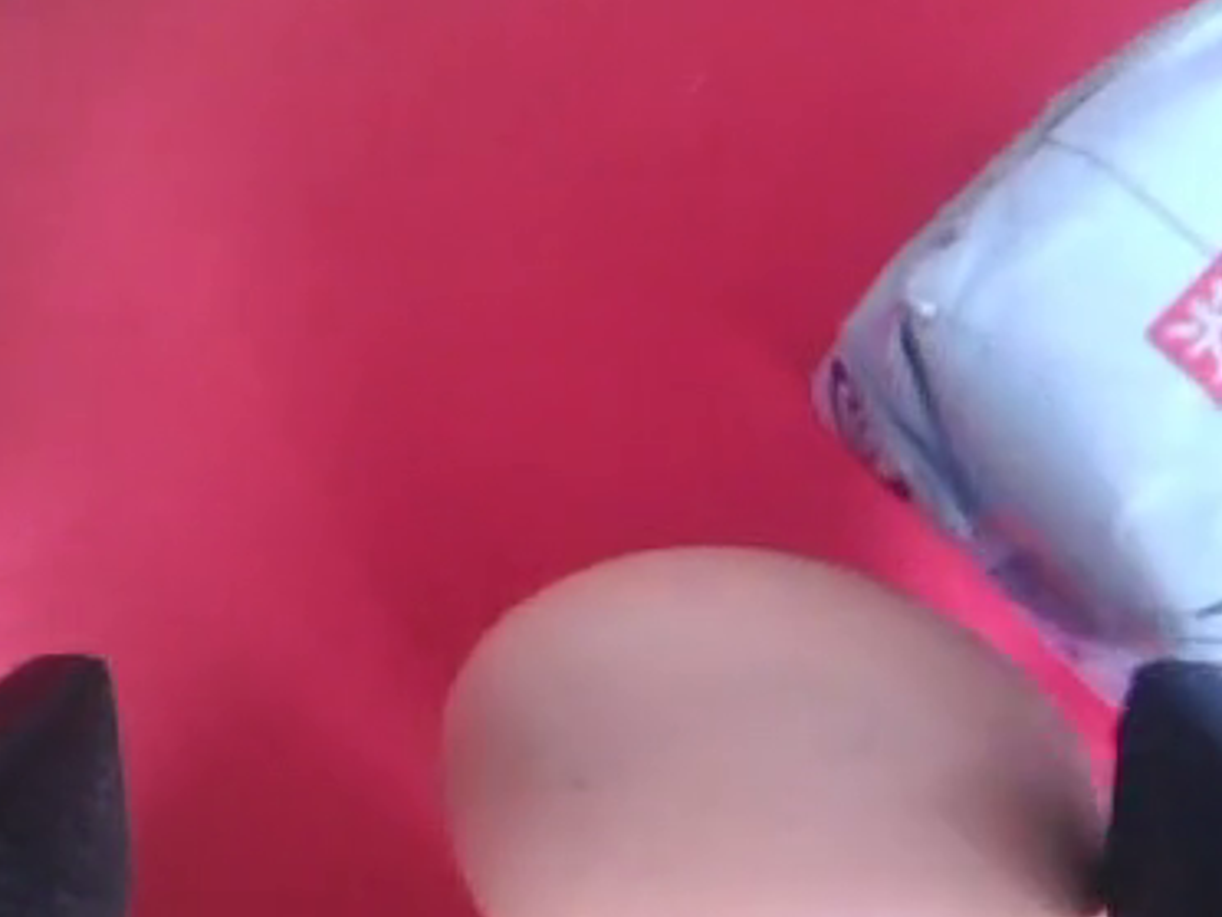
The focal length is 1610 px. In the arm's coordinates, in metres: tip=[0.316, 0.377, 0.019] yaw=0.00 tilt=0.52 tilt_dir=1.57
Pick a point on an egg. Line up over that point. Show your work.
Egg: at (767, 866)
Spot straight below the gripper: (628, 772)
Error right in the picture ≈ 0.011 m
Error up in the picture ≈ -0.007 m
Picture right, in the arm's axes = (cos(yaw), sin(yaw)) = (cos(0.00), sin(0.00)) = (1.000, 0.000)
Picture up, in the arm's axes = (-sin(yaw), cos(yaw)) = (0.000, 1.000)
Move = error right · picture right + error up · picture up = 0.011 · (1.000, 0.000) + (-0.007) · (0.000, 1.000) = (0.011, -0.007) m
Goal = tip + move = (0.316, 0.377) + (0.011, -0.007) = (0.327, 0.370) m
Distance to move = √(0.011² + (-0.007)²) = 0.013 m
Lined up before moving (within 0.02 m)? 0.013 < 0.02, so yes
